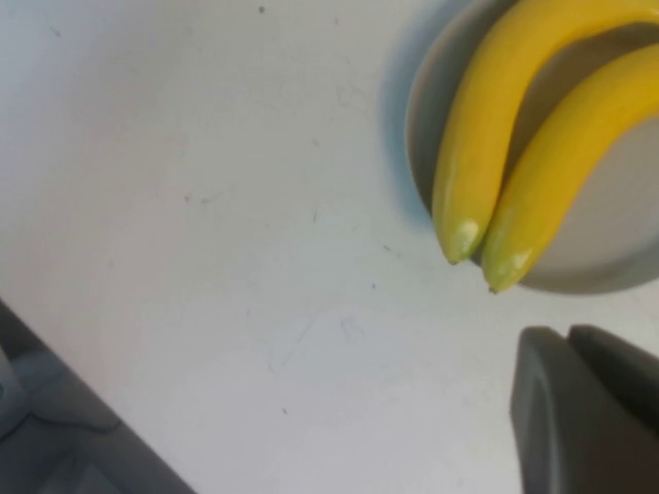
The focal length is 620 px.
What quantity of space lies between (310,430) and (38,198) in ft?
0.709

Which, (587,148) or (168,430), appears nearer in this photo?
(587,148)

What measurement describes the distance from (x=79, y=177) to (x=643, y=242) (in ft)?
1.094

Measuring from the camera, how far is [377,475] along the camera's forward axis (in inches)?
14.26

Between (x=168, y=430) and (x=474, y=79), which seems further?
(x=168, y=430)

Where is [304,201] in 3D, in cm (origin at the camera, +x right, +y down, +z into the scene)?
(-1.0, -3.2, 37.1)

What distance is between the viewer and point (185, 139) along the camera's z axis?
37.7 centimetres

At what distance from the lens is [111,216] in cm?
37.7

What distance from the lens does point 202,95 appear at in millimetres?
377

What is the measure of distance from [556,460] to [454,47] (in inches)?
12.54

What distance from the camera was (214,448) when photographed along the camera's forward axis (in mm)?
368

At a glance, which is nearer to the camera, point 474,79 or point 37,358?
point 474,79

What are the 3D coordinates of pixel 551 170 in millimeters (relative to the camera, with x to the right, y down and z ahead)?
(108, -39, 293)

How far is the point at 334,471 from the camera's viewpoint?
364 mm

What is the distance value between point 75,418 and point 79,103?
0.190 meters

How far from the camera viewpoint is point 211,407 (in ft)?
1.211

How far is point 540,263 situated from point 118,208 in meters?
0.252

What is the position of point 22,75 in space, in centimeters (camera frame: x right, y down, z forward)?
(-18.3, -11.0, 38.4)

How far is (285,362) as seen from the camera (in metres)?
0.368

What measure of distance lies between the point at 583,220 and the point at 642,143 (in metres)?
0.055

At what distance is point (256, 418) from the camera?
0.367 meters
